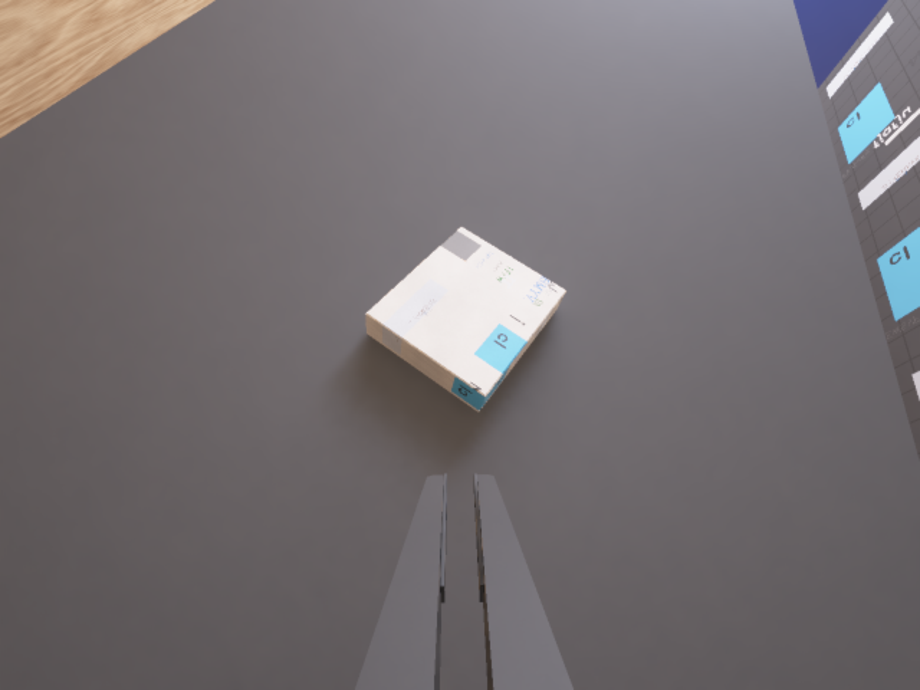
Q: Is the spot at [755, 272] on the left or right of the gripper as seen in the photo? Answer in a sentence.
A: Aligning the TCP with the spot at [755, 272] requires a shift to the right.
Q: Hey, is the spot at [571, 170] within 20 centimetres of your fingertips right now?
A: No.
Q: What forward advance puts the fingertips level with the spot at [755, 272]? Answer in a sentence.
A: Moving straight along its axis, the tool tip reaches the level of the spot at [755, 272] after 26.0 centimetres.
